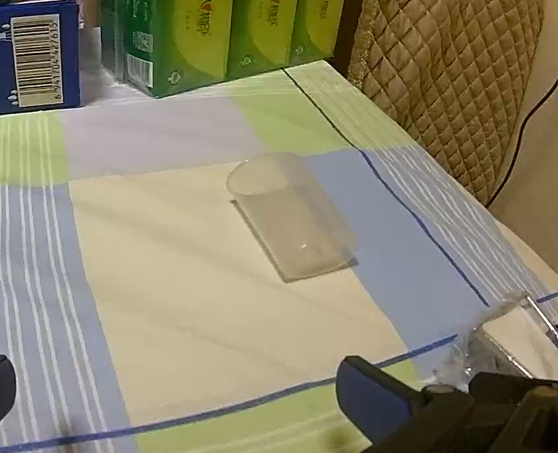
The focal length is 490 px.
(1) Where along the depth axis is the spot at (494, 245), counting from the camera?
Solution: Roughly 33.8 cm from the viewpoint.
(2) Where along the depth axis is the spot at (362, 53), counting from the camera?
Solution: Roughly 58.3 cm from the viewpoint.
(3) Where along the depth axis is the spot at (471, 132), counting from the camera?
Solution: Roughly 76.0 cm from the viewpoint.
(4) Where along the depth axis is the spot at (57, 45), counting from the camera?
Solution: Roughly 31.3 cm from the viewpoint.
